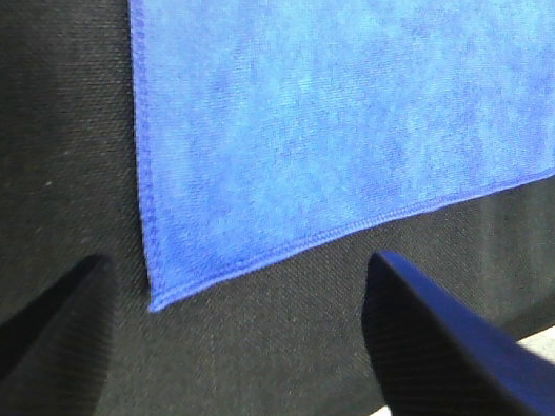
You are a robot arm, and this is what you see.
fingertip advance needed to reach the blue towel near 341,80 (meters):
0.13
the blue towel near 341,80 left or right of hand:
right
